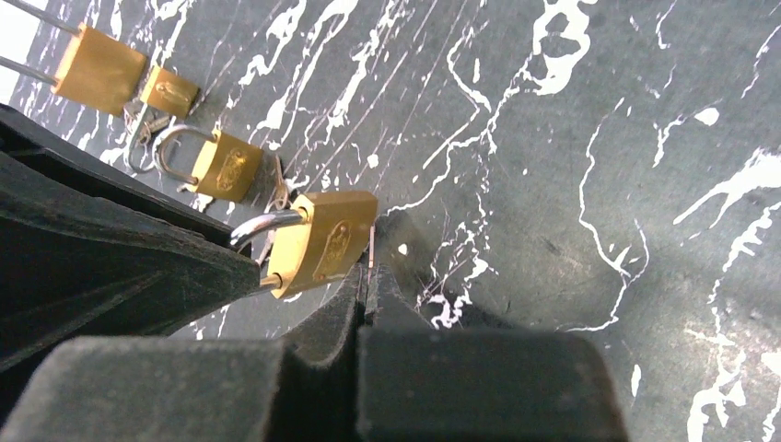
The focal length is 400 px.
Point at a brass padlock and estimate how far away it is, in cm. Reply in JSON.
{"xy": [228, 160], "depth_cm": 22.3}
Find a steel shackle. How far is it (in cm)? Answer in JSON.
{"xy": [177, 129], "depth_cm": 20.0}
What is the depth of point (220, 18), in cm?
28.6
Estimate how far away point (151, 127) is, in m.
0.30
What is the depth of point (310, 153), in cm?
22.3
